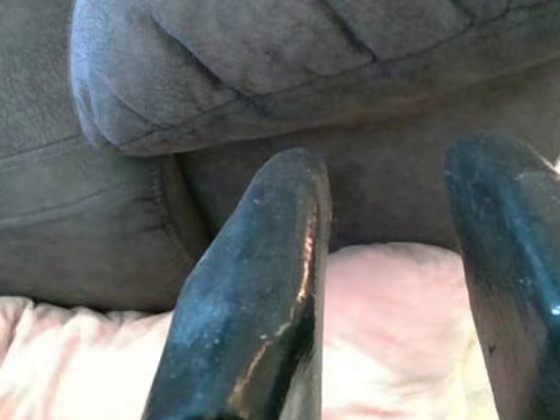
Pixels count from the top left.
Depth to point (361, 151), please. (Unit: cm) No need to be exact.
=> It's 29 centimetres away.
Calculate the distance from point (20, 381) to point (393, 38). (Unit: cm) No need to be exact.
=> Somewhere around 32 centimetres.
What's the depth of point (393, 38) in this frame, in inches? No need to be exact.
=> The camera is 7 inches from point (393, 38).
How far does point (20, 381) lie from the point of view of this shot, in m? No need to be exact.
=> 0.36 metres or so.
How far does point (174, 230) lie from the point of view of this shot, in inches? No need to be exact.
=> 13 inches, roughly.
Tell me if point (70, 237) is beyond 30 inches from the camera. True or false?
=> false
